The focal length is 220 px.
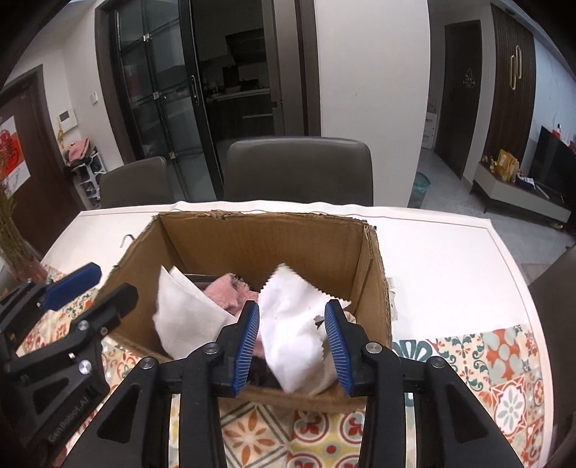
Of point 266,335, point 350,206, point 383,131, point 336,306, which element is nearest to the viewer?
point 336,306

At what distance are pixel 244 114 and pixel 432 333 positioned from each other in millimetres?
3352

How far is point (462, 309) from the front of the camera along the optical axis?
0.258 m

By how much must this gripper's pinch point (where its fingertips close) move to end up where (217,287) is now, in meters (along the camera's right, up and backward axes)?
(-0.070, 0.000, -0.068)

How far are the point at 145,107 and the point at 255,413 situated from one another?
6.025 ft

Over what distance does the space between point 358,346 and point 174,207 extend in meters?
0.554

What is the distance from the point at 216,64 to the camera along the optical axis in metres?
2.378

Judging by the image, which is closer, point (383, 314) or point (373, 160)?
point (383, 314)

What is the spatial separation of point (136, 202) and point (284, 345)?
66.8 cm

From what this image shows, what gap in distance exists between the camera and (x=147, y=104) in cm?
109.8

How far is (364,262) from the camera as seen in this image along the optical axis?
190 millimetres

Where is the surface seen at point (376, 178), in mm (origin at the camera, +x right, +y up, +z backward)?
(510, 419, -1214)

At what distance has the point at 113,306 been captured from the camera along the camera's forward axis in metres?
0.092

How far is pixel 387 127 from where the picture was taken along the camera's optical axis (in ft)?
3.231

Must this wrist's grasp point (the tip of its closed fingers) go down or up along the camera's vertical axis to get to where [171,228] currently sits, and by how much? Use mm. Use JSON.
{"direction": "up", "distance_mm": 60}

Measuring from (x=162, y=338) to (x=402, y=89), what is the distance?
4.256 feet

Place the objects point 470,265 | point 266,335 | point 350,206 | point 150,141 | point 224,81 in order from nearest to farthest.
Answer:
point 266,335 < point 470,265 < point 350,206 < point 150,141 < point 224,81

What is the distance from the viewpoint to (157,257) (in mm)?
223

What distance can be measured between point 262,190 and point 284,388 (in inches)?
17.99

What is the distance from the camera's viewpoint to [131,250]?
18.2 centimetres

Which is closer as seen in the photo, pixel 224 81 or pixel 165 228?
pixel 165 228

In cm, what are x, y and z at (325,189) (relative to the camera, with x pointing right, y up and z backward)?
(8.0, 13.8, -50.7)

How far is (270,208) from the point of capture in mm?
461

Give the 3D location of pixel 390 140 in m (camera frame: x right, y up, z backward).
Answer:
(0.546, 0.590, -1.033)

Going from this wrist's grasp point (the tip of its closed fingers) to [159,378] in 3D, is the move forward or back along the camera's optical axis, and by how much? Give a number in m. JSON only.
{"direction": "back", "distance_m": 0.069}

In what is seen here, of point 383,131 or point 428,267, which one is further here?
point 383,131

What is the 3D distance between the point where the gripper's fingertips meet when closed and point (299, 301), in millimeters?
87
